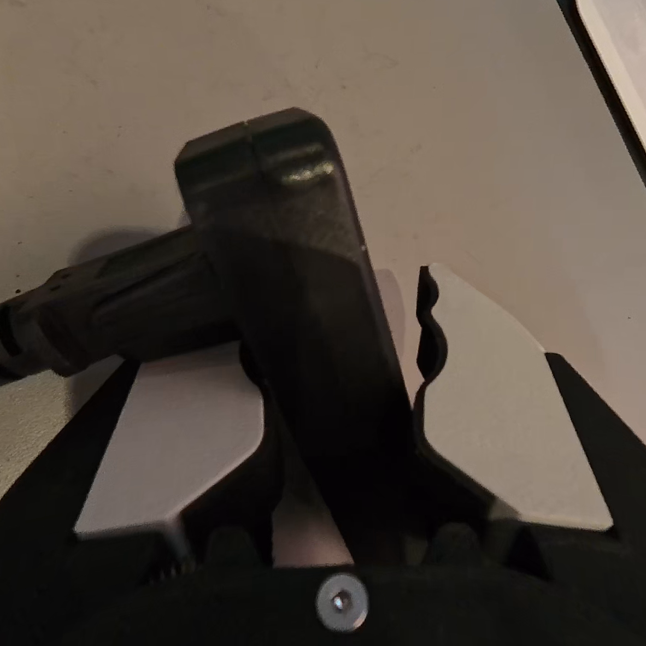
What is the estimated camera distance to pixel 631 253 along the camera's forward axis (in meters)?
0.233

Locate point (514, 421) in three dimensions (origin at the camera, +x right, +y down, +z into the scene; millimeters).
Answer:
(34, 17, 77)

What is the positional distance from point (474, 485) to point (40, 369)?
81 millimetres

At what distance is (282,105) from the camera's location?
16.8 cm

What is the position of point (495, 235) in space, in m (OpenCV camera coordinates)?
(0.081, -0.042, 0.198)

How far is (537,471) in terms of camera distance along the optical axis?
6.9 cm

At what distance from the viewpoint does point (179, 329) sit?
3.24 inches

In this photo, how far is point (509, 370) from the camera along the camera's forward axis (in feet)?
0.287

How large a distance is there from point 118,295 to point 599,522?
0.274 feet

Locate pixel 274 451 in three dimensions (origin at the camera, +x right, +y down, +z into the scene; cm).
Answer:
(-0.8, 2.2, 8.0)

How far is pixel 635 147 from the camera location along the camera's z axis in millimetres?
254

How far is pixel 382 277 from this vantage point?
172mm

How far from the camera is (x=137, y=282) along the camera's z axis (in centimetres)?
7.9

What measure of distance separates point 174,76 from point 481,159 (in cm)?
13.9

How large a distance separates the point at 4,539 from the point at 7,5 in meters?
0.159

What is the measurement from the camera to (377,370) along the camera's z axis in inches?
3.28
